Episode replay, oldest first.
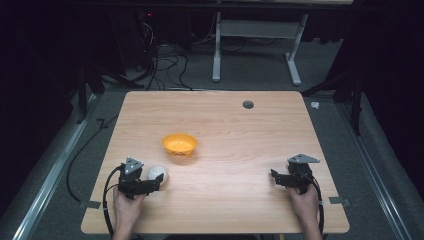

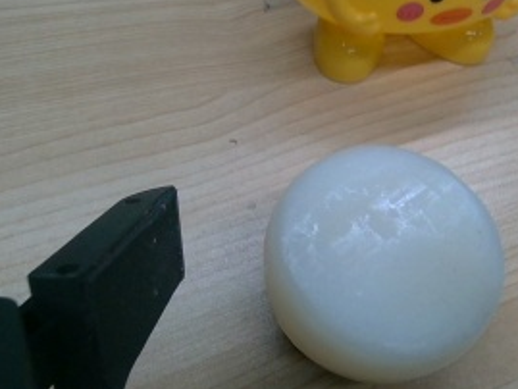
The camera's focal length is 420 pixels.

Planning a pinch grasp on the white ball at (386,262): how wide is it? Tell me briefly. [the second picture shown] About 6.4 cm, judging by the image.
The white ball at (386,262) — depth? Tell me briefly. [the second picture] 10.5 cm or so.
